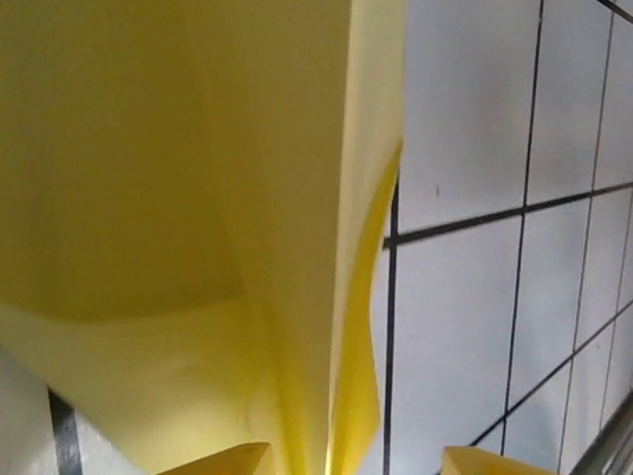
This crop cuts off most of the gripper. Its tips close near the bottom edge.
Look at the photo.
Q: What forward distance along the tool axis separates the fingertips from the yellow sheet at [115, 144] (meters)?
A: Approximately 0.026 m.
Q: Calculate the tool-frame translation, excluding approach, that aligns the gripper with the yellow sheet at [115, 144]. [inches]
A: You'd move 1.7 in to the left and 2.0 in up.
